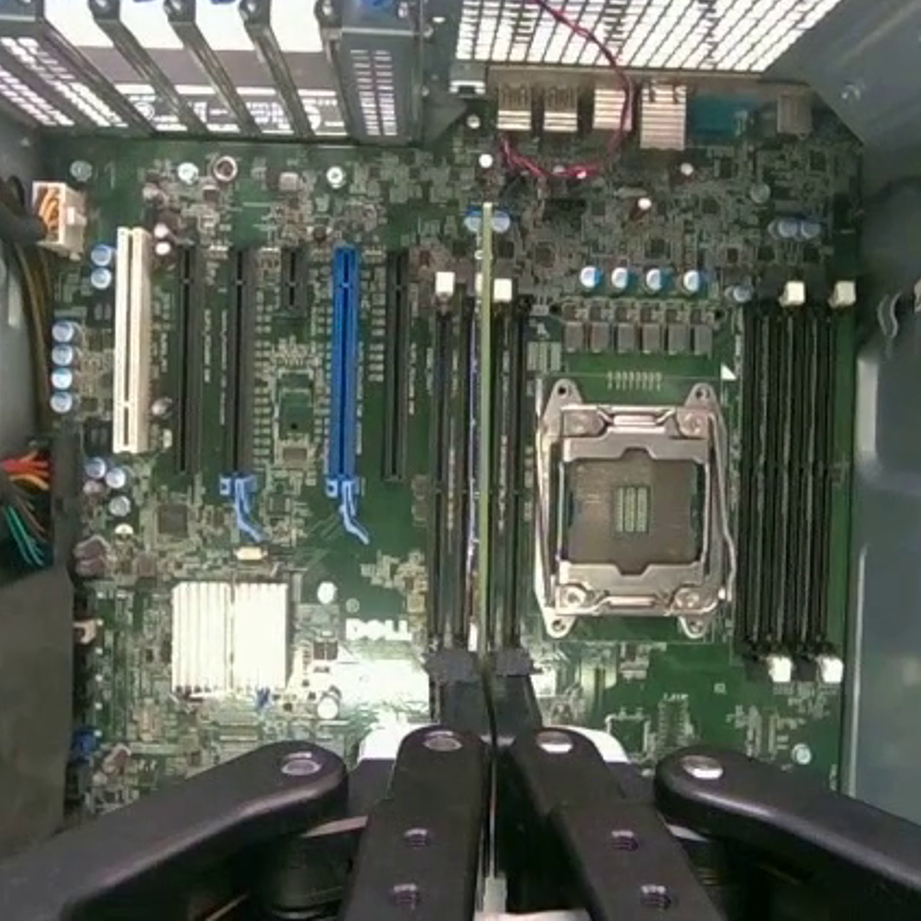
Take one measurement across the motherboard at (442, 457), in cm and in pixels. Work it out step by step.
True size ≈ 30.4 cm
Opposite edges: (86, 470), (849, 443)
Size in the image = √((849 - 86)² + (470 - 443)²) = 763 px
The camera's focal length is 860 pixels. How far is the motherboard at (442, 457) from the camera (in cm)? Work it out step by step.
Depth = focal length · true size / size in the image = 860 · 30.4 / 763 = 34.3 cm
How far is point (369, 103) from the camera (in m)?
0.291
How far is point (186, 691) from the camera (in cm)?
33.3
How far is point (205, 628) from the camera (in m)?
0.332
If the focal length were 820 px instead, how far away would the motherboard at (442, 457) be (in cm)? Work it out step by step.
Depth = focal length · true size / size in the image = 820 · 30.4 / 763 = 32.7 cm
